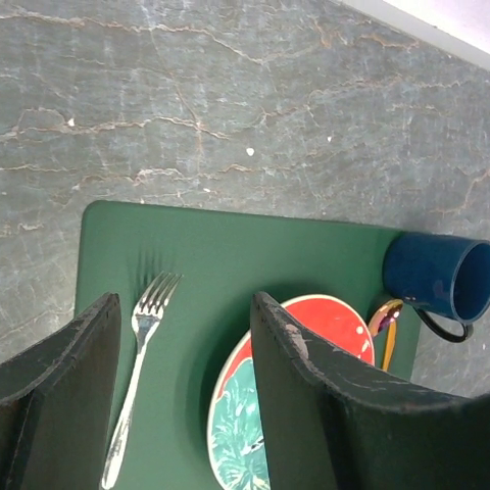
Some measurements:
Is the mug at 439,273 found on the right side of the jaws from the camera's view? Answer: yes
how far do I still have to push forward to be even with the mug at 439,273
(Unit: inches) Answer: 7.1
